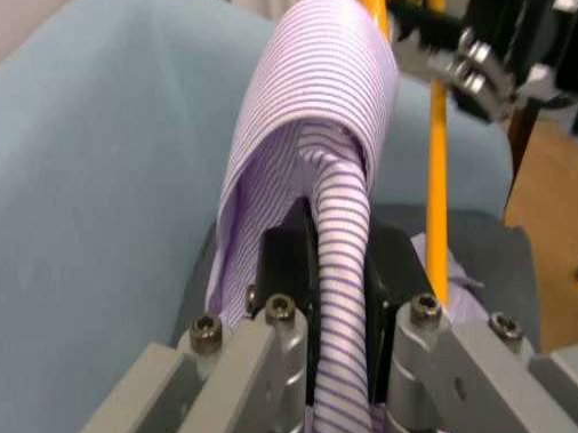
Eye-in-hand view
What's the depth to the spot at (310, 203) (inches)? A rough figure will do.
5 in from the camera.

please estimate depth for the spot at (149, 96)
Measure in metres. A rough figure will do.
Its depth is about 0.59 m.

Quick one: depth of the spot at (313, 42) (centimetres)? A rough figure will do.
Depth: 14 cm.

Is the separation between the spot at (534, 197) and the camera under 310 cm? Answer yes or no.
Yes.

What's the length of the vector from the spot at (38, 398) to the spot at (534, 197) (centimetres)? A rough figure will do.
I'd say 141 cm.

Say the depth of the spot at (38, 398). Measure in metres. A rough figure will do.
Approximately 0.42 m.

